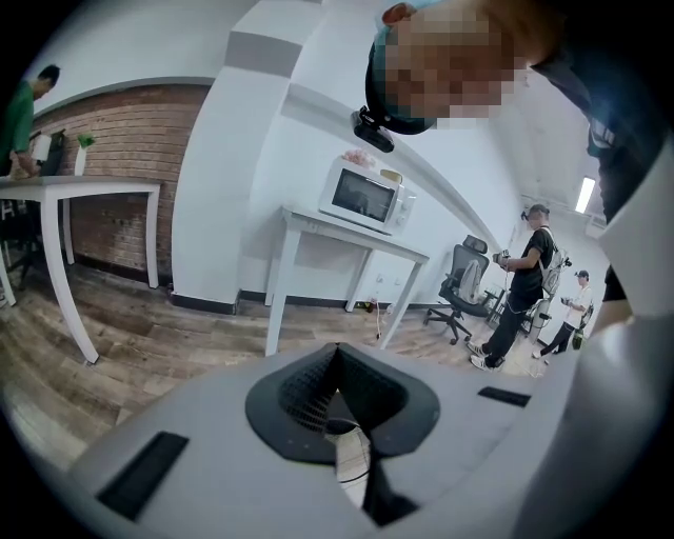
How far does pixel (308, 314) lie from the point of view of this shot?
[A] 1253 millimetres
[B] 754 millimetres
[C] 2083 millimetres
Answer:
A
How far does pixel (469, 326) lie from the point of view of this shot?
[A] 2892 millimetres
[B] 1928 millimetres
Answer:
B
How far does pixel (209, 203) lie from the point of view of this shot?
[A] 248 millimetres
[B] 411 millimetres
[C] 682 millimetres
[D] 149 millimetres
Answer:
C
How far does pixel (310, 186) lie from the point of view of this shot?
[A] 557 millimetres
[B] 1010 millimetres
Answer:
B
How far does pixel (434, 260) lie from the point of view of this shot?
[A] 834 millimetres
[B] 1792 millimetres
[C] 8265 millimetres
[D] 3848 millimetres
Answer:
B
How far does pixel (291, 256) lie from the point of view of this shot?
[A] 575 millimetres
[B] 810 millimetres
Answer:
A
